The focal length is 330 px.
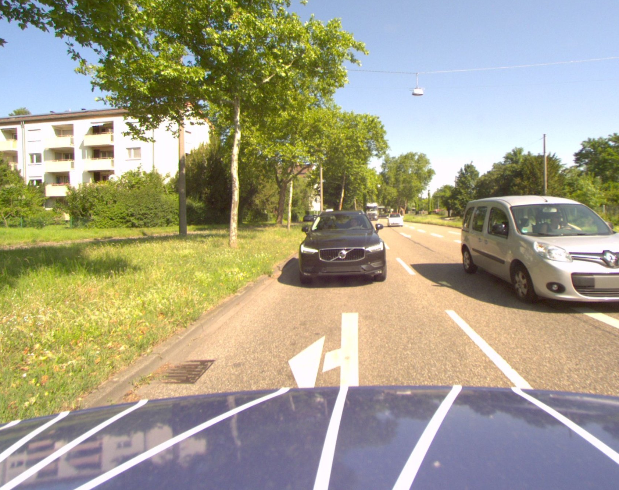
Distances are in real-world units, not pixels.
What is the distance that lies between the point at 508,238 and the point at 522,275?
84 centimetres

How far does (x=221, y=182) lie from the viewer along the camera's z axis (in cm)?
3622

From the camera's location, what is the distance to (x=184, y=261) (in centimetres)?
1144

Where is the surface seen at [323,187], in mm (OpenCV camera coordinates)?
(2206, -7764, 44863)

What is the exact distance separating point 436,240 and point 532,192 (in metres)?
32.8

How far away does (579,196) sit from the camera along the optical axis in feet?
103

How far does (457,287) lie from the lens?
6957mm

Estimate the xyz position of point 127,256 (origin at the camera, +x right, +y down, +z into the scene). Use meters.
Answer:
(-5.84, 0.32, 11.76)

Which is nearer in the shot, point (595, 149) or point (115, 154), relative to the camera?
point (115, 154)

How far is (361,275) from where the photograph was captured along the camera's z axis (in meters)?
7.05

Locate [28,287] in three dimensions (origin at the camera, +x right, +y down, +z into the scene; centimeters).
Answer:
(-551, 80, 742)

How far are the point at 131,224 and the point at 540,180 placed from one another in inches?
1790

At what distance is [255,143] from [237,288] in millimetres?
15910

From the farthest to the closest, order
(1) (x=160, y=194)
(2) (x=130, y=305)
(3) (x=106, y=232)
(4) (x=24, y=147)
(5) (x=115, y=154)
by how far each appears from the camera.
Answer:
(4) (x=24, y=147) > (5) (x=115, y=154) > (1) (x=160, y=194) > (3) (x=106, y=232) > (2) (x=130, y=305)

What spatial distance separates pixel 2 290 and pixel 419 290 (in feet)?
27.8

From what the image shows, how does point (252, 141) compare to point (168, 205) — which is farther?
point (168, 205)

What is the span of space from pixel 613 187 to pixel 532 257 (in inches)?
2076

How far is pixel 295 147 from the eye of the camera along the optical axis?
74.0 ft

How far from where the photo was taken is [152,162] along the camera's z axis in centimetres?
3750

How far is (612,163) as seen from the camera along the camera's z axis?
4198cm

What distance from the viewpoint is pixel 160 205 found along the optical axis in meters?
30.5

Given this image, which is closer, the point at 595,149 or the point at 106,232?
the point at 106,232

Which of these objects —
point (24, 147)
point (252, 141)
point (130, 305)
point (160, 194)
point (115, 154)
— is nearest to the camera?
point (130, 305)
